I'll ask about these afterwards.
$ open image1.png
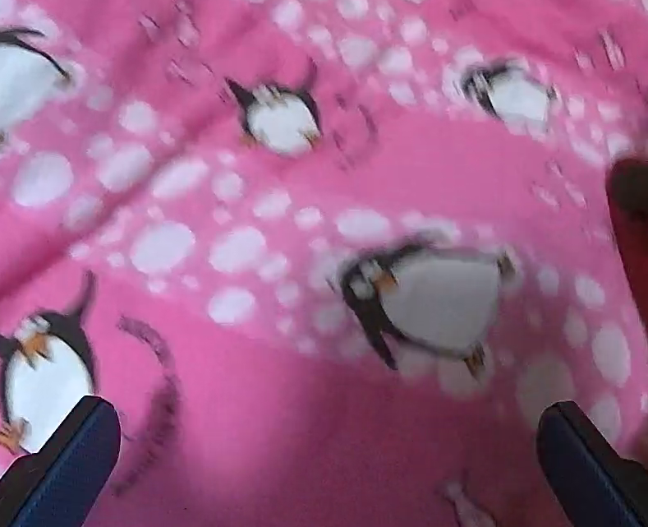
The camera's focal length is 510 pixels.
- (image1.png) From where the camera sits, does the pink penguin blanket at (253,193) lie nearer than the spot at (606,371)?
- no
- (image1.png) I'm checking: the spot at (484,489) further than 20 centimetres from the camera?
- no
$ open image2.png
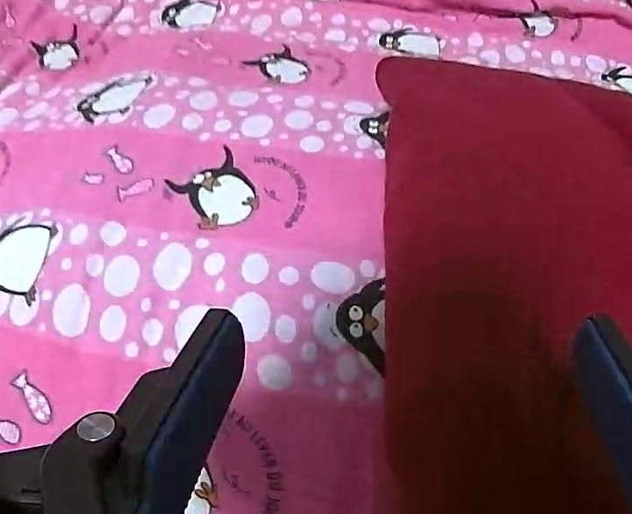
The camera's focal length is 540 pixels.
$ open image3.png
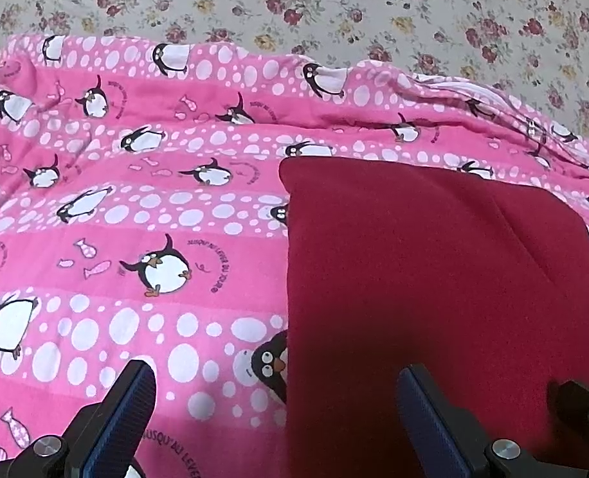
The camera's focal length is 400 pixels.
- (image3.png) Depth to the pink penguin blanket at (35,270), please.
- From the look of it, the pink penguin blanket at (35,270) is 24.1 centimetres from the camera.
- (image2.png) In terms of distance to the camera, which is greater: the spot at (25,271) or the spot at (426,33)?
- Of the spot at (25,271) and the spot at (426,33), the more remote from the camera is the spot at (426,33).
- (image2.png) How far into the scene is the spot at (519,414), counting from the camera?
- Relative to the camera, the spot at (519,414) sits at a depth of 15.1 centimetres.
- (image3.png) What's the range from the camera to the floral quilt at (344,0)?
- From the lens, the floral quilt at (344,0) is about 42.9 centimetres away.
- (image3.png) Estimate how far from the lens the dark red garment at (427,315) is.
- The estimated depth of the dark red garment at (427,315) from the camera is 15.9 centimetres.
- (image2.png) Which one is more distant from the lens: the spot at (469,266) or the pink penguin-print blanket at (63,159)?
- Of the spot at (469,266) and the pink penguin-print blanket at (63,159), the camera is farther from the pink penguin-print blanket at (63,159).
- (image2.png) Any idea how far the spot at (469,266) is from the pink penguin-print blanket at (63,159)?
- The direct distance between the spot at (469,266) and the pink penguin-print blanket at (63,159) works out to 23.7 centimetres.
